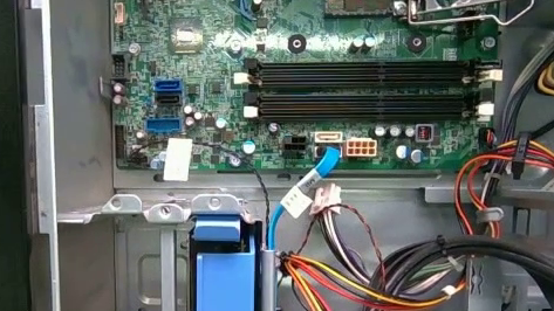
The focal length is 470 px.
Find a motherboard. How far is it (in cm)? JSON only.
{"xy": [269, 48], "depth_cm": 29.5}
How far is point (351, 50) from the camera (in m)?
0.292
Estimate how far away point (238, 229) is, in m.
0.164
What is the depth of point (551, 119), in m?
0.297
